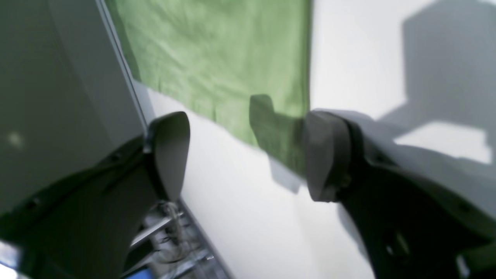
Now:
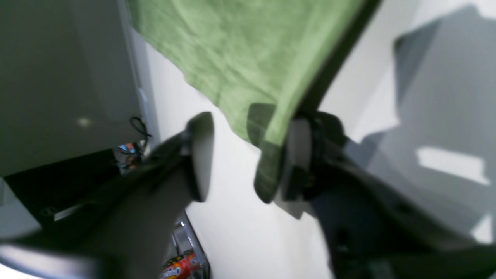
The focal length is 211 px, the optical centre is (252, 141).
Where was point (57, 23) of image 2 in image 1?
[83, 83]
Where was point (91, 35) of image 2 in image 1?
[111, 88]
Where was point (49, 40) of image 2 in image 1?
[77, 98]
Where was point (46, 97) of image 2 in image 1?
[78, 148]
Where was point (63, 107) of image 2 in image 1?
[93, 155]
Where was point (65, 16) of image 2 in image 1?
[88, 76]
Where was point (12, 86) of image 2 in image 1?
[49, 143]
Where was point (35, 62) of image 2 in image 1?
[67, 119]
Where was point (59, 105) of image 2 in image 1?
[89, 153]
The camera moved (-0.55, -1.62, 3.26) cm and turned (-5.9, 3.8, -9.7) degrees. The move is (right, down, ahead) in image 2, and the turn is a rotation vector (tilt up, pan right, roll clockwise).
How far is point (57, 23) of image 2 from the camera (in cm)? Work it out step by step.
Same point in image 1: (83, 83)
Lens distortion: small
With the camera's turn undone = (83, 83) rotated by (5.9, -3.8, 9.7) degrees = (66, 22)
Disparity in x = 66 − 57 = 9 px, too small to triangulate
Depth by eye ≈ 45.9 cm
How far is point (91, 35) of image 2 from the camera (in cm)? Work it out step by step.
Same point in image 1: (111, 88)
Lens distortion: small
With the camera's turn undone = (111, 88) rotated by (5.9, -3.8, 9.7) degrees = (98, 34)
Disparity in x = 98 − 91 = 7 px, too small to triangulate
Depth by eye ≈ 50.9 cm
